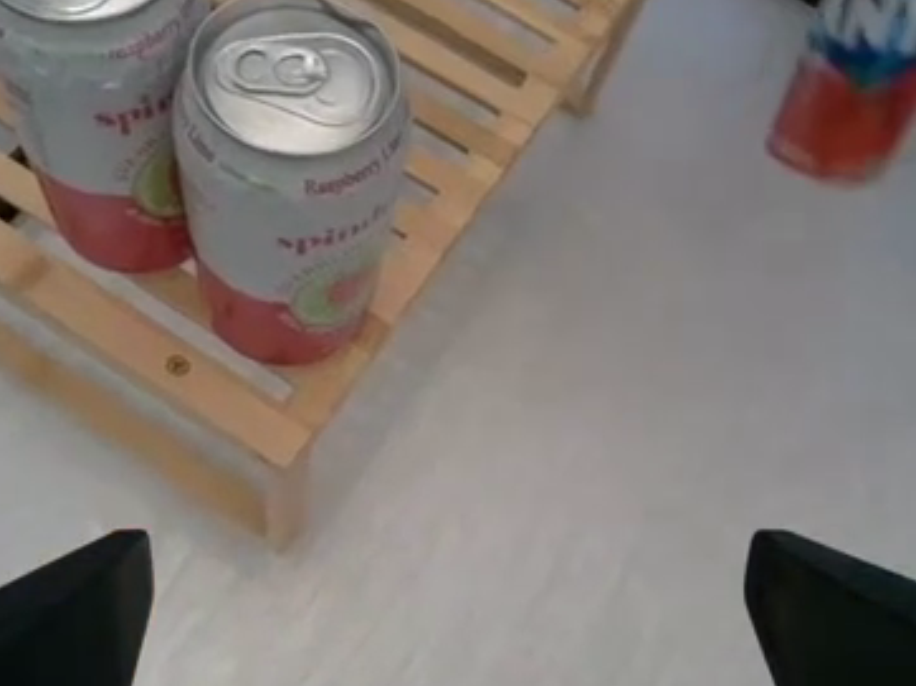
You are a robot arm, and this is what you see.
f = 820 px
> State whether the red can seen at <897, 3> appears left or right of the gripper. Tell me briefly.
I'd say right.
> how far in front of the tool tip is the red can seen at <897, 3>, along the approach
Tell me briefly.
Still 31.8 centimetres.
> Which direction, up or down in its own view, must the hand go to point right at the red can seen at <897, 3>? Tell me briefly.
Needs to go up.
